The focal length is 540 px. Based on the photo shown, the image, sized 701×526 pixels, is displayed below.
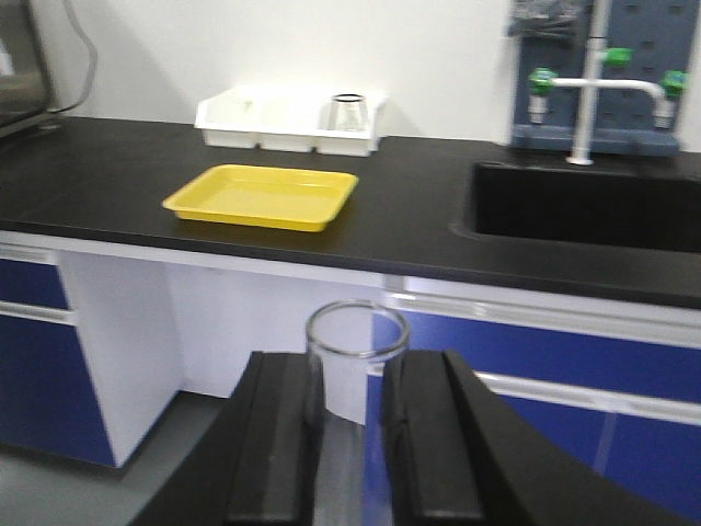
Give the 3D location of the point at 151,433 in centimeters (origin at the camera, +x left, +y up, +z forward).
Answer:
(55.6, -52.8, 152.7)

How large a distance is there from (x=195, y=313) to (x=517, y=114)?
3.377ft

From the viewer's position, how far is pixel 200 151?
56.52 inches

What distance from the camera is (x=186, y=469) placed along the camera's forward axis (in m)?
0.079

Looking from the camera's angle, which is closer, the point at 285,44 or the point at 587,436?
the point at 587,436

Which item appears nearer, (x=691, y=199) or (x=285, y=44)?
(x=691, y=199)

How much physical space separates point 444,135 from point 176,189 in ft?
2.464

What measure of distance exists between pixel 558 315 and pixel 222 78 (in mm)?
1188

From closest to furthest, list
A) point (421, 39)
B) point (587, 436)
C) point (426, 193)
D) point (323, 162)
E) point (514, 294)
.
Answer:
point (514, 294)
point (587, 436)
point (426, 193)
point (323, 162)
point (421, 39)

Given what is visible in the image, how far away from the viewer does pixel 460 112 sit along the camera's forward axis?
1.492 m

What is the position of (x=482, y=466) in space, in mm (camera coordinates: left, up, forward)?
(-19, -33, 80)

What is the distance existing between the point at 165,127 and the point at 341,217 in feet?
2.855

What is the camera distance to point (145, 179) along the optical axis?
1245 millimetres

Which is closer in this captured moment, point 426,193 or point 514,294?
point 514,294

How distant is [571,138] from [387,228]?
0.638 metres

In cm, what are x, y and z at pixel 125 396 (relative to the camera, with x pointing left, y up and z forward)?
(56.3, -37.9, 136.6)

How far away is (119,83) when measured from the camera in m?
1.695

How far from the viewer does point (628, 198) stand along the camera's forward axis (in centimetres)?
126.6

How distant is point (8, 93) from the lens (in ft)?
4.951

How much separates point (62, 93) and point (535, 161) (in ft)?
4.816

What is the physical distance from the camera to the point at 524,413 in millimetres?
927

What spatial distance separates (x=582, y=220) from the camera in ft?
4.303

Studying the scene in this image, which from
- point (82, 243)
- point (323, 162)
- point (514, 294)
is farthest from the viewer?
point (323, 162)
